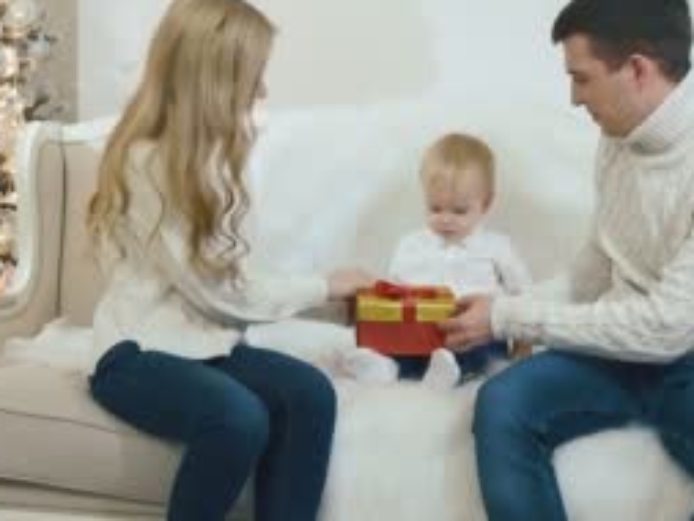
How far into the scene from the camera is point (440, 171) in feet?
9.25

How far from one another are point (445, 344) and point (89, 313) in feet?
3.10

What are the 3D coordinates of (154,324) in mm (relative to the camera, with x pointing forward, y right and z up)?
(2316, -339, -114)

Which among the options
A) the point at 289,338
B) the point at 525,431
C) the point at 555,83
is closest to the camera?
the point at 525,431

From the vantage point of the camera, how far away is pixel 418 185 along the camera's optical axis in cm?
305

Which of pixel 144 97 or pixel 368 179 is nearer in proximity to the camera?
pixel 144 97

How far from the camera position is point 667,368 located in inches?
89.7

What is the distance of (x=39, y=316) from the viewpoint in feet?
9.71

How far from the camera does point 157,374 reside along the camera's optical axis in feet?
7.32

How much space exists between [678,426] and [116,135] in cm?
109

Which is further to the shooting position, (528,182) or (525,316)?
(528,182)

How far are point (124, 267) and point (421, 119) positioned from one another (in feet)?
3.29

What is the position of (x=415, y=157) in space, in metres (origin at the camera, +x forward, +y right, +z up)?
(3.07, 0.16, 0.24)

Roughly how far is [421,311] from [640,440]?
0.50 meters

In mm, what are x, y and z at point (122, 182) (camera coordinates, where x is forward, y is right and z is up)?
(2299, -392, 136)

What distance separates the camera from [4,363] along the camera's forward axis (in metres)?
2.73

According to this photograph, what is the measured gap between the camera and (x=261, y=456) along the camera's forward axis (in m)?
2.22

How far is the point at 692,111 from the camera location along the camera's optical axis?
7.37 ft

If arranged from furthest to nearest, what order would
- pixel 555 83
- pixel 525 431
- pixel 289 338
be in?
1. pixel 555 83
2. pixel 289 338
3. pixel 525 431

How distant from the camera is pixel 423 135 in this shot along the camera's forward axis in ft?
10.1

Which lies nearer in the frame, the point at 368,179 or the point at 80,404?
the point at 80,404

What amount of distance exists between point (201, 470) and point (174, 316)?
0.31 meters

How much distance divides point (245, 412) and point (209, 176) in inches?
16.8
